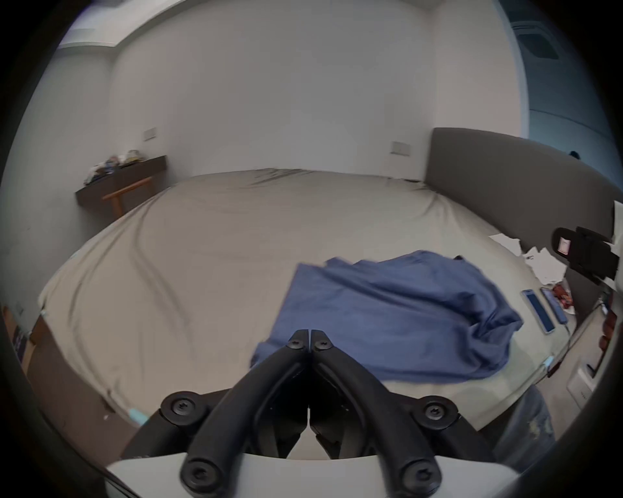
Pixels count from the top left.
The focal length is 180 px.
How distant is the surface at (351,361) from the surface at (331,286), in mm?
Close to 246 millimetres.
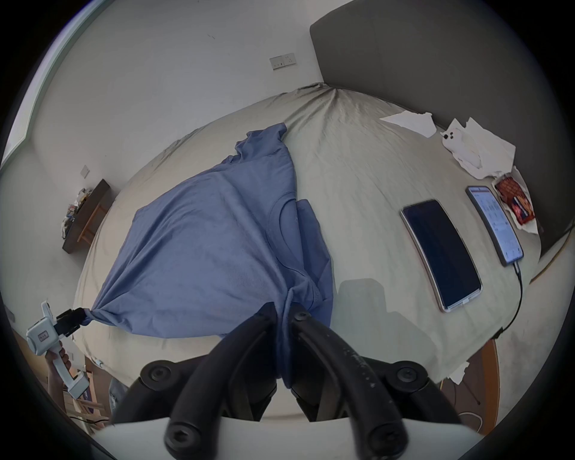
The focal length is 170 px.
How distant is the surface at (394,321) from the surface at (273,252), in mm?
Close to 168 millimetres.
